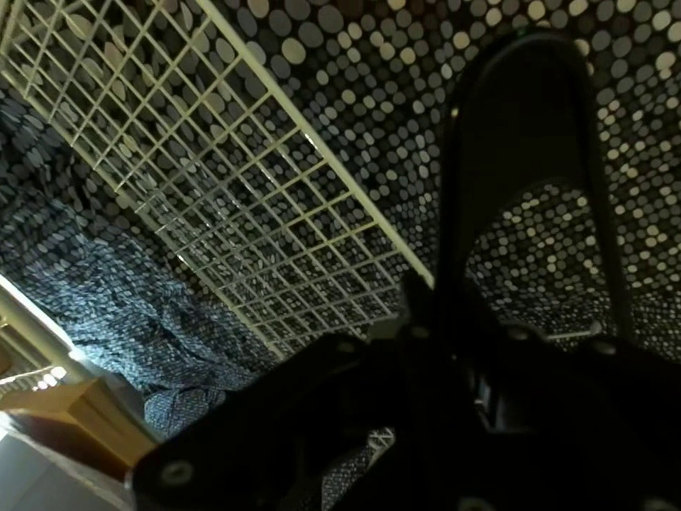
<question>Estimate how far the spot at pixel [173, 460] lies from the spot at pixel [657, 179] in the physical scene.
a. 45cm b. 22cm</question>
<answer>a</answer>
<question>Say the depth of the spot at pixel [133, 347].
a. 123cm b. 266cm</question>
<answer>a</answer>
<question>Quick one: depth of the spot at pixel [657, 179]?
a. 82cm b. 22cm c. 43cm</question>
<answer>c</answer>
